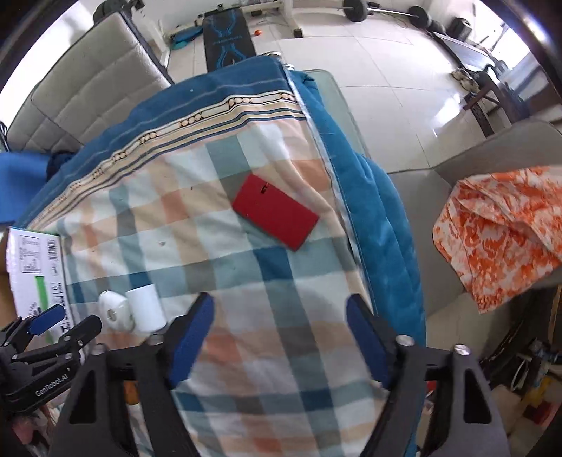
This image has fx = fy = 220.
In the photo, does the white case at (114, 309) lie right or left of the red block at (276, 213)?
left
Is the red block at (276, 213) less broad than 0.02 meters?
no
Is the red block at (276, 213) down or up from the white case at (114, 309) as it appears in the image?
up
